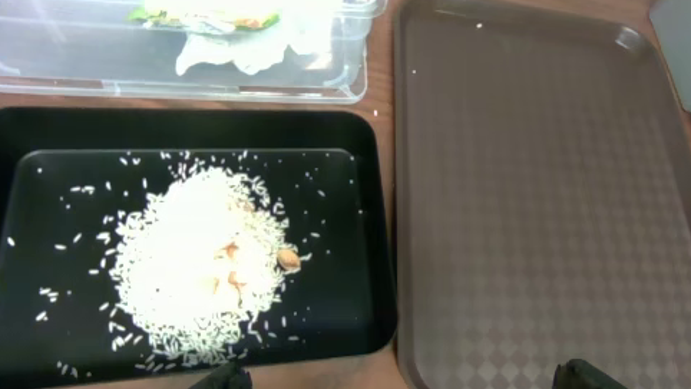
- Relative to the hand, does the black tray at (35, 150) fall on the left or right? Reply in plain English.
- With the gripper as reference, the black tray at (35, 150) sits to the left.
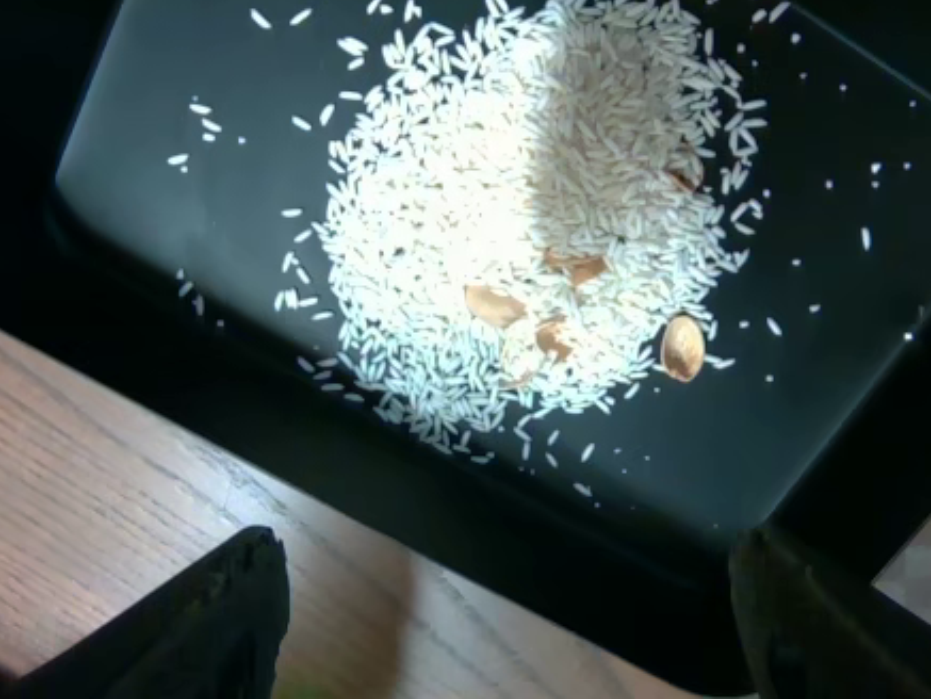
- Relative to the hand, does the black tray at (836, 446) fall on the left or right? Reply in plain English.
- With the gripper as reference, the black tray at (836, 446) sits to the right.
